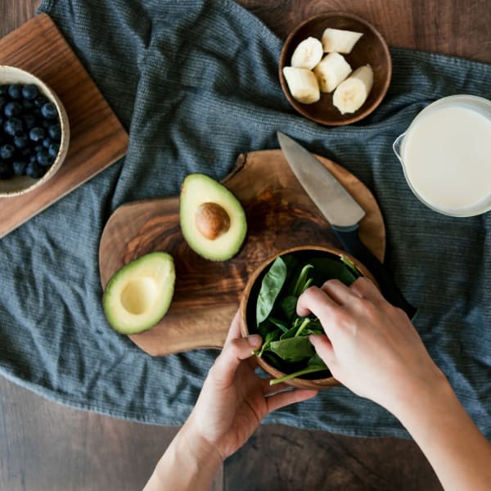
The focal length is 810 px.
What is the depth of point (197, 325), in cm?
96.5
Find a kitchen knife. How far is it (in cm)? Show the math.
Pixel: (339, 213)
Edges: (278, 132), (411, 317)
Apparent size = √((411 - 278)² + (317 - 132)²) = 228 px
True size ≈ 26.0 cm
Distance = focal length × true size / apparent size = 810 × 26.0 / 228 = 92.4 cm
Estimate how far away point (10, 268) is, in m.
1.009
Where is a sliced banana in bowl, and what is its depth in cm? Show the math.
Pixel: (335, 68)
Edges: (317, 122), (353, 14)
Apparent size = √((353 - 317)² + (122 - 14)²) = 114 px
True size ≈ 13.2 cm
Distance = focal length × true size / apparent size = 810 × 13.2 / 114 = 93.8 cm
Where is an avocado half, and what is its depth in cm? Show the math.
Pixel: (211, 218)
Edges: (191, 173), (228, 259)
Apparent size = √((228 - 191)² + (259 - 173)²) = 94 px
True size ≈ 10.5 cm
Distance = focal length × true size / apparent size = 810 × 10.5 / 94 = 90.5 cm
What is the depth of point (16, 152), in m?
0.948
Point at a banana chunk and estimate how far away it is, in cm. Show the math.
Pixel: (353, 90)
Edges: (340, 111), (371, 66)
Apparent size = √((371 - 340)² + (111 - 66)²) = 55 px
True size ≈ 6.3 cm
Distance = focal length × true size / apparent size = 810 × 6.3 / 55 = 92.8 cm
